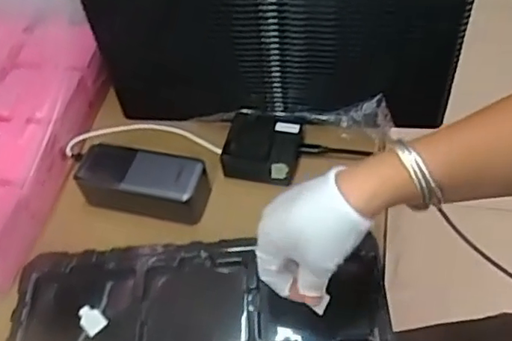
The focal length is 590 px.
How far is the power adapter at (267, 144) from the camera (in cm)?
65.3
